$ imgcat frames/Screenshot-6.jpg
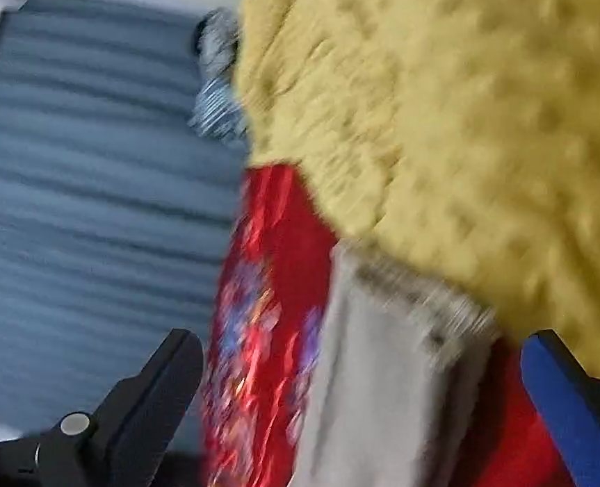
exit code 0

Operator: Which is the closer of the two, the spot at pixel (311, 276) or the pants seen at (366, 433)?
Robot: pants seen at (366, 433)
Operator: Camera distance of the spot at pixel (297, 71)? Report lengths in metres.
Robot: 0.72
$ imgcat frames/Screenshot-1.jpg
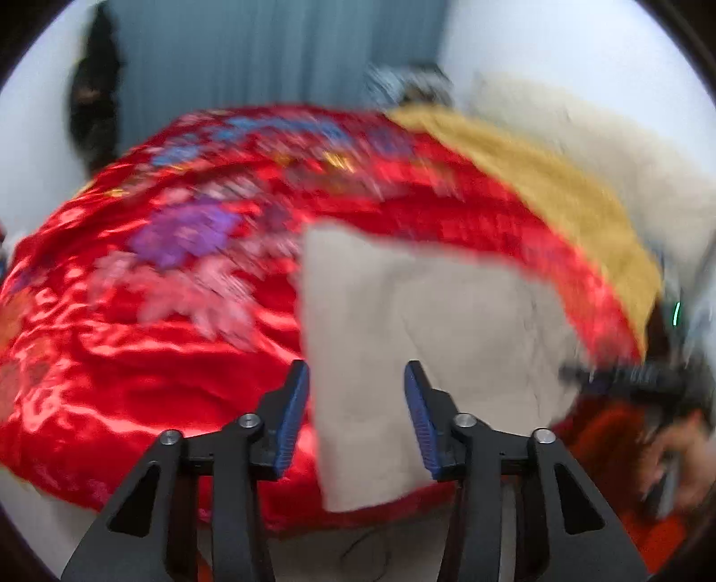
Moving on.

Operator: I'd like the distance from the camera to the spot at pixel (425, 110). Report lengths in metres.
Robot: 1.33
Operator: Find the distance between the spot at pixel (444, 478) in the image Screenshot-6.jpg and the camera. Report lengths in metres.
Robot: 0.16
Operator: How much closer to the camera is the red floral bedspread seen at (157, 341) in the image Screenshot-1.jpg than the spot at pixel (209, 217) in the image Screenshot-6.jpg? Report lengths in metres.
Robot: 2.42
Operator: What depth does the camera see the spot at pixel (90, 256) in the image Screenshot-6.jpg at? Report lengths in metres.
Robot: 2.52
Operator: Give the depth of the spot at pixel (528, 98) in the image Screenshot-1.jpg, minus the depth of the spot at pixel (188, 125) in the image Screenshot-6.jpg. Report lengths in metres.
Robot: -1.52
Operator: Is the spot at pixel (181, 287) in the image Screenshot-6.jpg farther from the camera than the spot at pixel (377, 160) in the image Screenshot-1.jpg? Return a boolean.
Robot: true
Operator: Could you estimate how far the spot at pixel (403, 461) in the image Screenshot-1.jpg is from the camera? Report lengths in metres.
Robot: 0.16
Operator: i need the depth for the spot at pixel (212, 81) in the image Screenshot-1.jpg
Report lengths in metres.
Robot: 1.52
